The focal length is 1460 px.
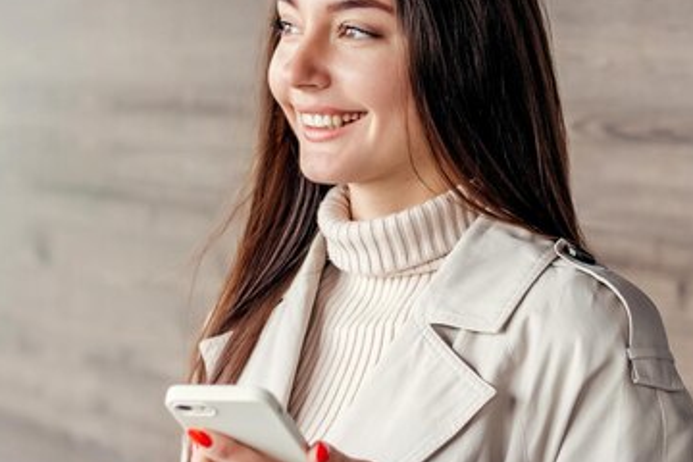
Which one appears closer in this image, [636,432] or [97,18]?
[636,432]

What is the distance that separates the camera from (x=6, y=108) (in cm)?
304

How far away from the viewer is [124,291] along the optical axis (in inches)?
110

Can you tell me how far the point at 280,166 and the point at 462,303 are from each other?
34 cm

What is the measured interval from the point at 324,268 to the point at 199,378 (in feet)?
0.68

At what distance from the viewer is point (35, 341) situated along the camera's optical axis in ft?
9.87

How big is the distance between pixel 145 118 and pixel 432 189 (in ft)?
4.50

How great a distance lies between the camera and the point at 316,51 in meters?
1.37

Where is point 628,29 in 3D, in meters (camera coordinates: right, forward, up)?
(0.36, 1.91, 0.26)

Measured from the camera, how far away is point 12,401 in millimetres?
3078

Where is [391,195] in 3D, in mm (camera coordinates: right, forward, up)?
(44, 1432, 35)

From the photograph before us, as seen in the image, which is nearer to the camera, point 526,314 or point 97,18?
point 526,314

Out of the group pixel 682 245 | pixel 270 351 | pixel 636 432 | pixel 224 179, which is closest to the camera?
pixel 636 432

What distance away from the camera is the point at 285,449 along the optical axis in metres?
1.08

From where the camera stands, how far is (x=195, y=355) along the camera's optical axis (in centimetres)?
164

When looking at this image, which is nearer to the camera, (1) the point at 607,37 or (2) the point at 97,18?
(1) the point at 607,37

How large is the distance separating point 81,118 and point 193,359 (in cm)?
131

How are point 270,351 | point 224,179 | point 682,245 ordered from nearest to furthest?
1. point 270,351
2. point 682,245
3. point 224,179

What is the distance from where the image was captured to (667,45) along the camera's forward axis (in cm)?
186

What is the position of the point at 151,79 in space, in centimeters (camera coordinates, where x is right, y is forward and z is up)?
(-36, 269, 28)

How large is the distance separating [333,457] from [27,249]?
2.04 metres

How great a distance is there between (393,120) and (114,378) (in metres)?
1.57

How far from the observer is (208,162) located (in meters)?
2.58
